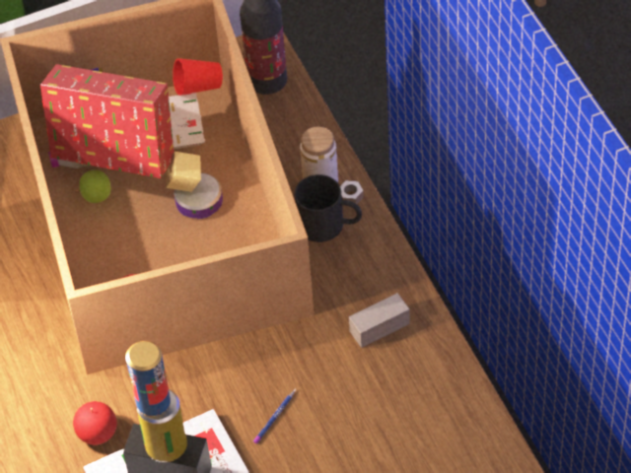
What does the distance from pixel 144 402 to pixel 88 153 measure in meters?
0.660

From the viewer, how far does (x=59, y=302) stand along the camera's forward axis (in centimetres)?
351.4

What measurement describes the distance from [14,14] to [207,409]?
180.1 centimetres

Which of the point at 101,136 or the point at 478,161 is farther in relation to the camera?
the point at 478,161

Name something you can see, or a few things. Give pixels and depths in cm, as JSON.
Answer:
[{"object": "pen", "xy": [273, 418], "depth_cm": 333.9}, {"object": "box", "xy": [107, 120], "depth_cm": 349.8}]

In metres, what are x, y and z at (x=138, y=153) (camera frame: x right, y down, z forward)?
(-0.308, -0.145, 3.522)

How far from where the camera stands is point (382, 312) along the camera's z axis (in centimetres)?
341.3

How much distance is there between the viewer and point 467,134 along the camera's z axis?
3.793 m

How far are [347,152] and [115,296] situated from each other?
0.617 m

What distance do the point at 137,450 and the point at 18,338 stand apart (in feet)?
1.295

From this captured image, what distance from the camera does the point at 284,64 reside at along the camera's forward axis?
3755 millimetres

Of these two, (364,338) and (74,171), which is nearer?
(364,338)

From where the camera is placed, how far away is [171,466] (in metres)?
3.189

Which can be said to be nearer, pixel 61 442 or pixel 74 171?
pixel 61 442

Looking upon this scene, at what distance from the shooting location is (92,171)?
3.611 meters

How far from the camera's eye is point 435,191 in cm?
413.7

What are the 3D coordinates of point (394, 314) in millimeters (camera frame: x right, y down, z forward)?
(134, 132, 3409)

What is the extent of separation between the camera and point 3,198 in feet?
12.013
